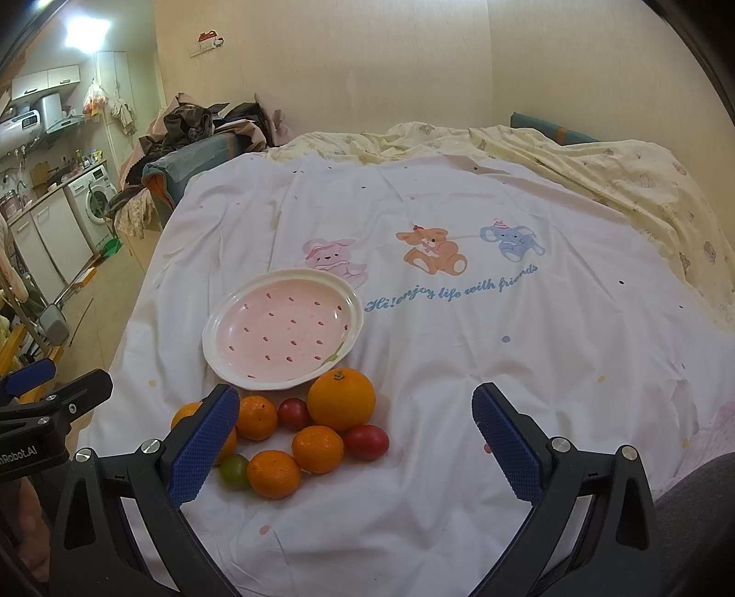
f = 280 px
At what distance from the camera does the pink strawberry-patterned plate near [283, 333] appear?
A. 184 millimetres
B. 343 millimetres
B. 343 millimetres
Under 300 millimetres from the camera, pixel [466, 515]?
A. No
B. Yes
B. Yes
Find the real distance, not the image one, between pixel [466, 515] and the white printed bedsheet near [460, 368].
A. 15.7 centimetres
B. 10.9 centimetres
A. 15.7 centimetres
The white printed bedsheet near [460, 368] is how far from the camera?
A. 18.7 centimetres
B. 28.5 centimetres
B. 28.5 centimetres
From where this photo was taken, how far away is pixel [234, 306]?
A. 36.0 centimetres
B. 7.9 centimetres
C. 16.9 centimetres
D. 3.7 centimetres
A. 36.0 centimetres
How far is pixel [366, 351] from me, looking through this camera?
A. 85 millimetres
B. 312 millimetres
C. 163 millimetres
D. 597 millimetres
B. 312 millimetres
